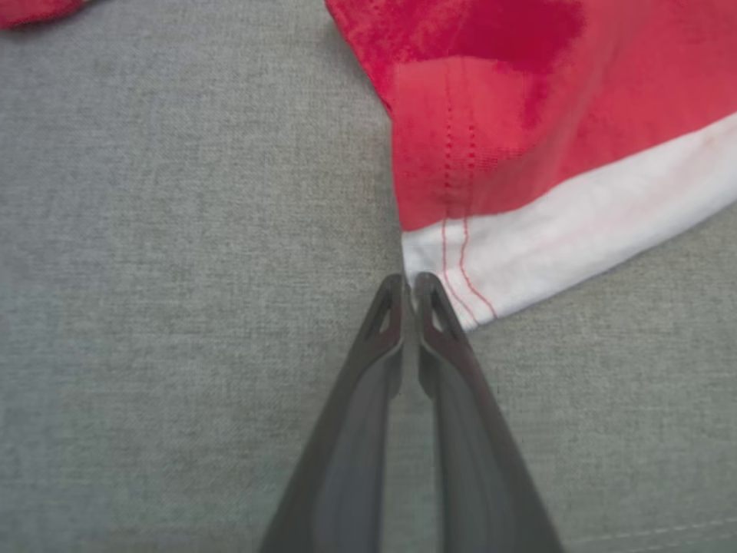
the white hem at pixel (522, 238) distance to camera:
0.11 meters
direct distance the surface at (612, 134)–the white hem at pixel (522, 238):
0.05 meters
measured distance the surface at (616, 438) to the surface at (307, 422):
0.09 meters
